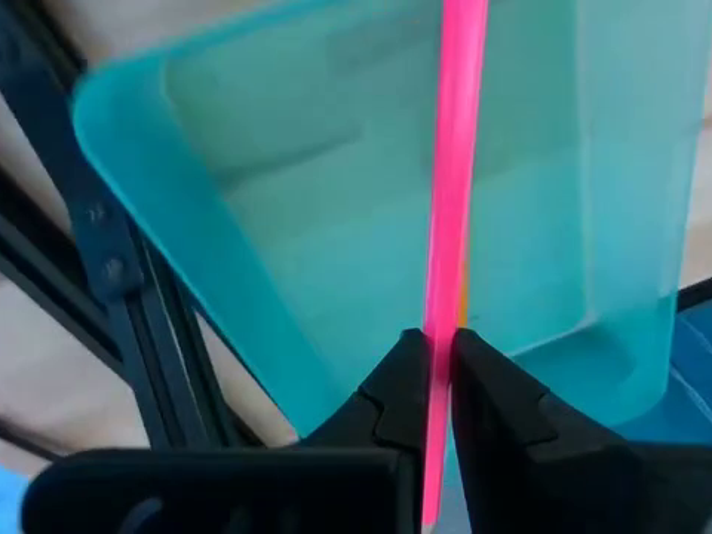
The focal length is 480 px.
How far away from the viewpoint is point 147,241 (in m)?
0.171

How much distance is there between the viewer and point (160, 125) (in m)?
0.194

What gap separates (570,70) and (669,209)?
0.375ft

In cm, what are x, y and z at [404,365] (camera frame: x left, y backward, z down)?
(-0.9, -8.4, 1.7)

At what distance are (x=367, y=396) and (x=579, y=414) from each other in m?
0.031

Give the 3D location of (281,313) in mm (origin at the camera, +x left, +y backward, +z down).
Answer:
(39, -261, 25)

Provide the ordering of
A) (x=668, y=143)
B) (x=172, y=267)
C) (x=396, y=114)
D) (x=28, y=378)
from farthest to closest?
(x=28, y=378) → (x=668, y=143) → (x=396, y=114) → (x=172, y=267)

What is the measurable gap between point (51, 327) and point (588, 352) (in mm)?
306

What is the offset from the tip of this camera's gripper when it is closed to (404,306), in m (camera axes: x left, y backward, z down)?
(-0.008, -0.168, 0.003)

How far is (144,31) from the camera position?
0.185 m

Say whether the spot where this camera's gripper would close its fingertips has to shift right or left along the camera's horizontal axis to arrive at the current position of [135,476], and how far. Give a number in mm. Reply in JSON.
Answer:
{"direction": "left", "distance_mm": 36}

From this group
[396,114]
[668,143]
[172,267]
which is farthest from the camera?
[668,143]

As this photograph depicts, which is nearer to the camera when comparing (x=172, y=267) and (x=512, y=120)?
(x=172, y=267)

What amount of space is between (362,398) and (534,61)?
0.191 m

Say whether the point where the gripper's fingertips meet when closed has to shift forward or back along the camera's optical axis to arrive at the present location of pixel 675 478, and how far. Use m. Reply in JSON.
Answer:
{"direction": "back", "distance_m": 0.074}

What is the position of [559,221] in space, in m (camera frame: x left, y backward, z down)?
(-0.114, -0.259, -0.025)

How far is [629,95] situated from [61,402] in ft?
1.134

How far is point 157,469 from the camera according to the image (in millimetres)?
36

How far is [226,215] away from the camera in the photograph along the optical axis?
0.226m

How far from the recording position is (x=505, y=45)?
20.1 centimetres

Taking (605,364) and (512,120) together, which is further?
(605,364)

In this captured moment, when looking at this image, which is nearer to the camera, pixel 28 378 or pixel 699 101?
pixel 699 101

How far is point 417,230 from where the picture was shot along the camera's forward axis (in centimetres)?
24.8

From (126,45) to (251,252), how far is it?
99mm

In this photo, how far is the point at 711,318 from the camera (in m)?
0.335

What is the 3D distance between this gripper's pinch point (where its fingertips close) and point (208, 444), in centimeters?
9.9

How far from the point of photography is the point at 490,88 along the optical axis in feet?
0.691
